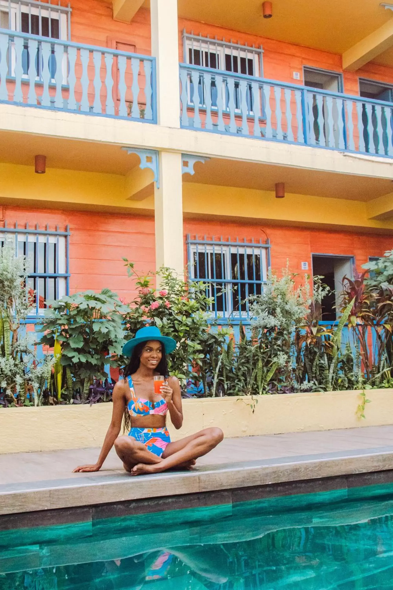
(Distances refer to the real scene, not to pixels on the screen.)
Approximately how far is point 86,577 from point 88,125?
6.29 m

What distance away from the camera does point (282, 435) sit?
24.5 ft

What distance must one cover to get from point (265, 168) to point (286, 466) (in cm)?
608

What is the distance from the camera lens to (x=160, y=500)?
4387 millimetres

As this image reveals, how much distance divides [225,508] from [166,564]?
984 millimetres

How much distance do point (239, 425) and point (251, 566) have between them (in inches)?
148

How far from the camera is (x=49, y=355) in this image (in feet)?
22.2

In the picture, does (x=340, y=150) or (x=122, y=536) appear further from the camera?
(x=340, y=150)

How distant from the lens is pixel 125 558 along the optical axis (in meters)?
3.78

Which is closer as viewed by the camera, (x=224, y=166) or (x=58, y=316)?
(x=58, y=316)

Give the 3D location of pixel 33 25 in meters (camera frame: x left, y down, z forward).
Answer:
(2.57, -4.25, 9.89)

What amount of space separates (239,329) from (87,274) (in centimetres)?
257

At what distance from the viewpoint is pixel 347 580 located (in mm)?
3410

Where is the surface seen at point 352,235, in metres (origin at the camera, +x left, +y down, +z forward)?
(-3.05, -1.16, 12.28)

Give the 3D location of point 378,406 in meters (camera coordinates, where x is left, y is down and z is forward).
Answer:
(-2.45, 1.50, 8.42)

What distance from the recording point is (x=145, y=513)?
433 centimetres

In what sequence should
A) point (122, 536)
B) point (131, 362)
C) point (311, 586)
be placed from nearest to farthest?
1. point (311, 586)
2. point (122, 536)
3. point (131, 362)

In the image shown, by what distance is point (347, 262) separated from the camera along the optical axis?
12312 millimetres

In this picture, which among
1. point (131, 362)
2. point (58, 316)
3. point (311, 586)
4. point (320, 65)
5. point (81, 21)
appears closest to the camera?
point (311, 586)

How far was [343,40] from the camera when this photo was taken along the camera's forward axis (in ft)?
38.5

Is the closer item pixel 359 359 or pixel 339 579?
pixel 339 579

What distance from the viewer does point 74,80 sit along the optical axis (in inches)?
337

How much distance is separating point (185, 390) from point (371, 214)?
6.34 meters
